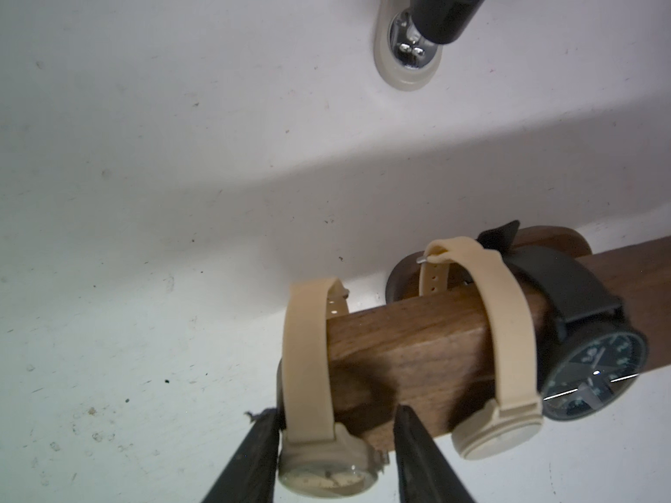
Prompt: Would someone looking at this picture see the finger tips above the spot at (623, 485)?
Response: yes

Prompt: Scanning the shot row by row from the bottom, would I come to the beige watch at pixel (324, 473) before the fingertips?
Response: yes

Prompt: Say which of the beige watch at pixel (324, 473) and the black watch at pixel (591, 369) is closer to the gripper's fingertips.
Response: the beige watch

